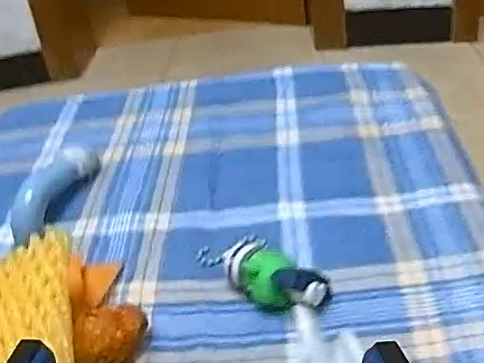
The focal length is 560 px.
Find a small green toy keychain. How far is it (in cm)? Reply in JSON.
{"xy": [259, 269], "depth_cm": 21.2}
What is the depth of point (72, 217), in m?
0.287
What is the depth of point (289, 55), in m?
1.697
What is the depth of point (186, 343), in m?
0.212
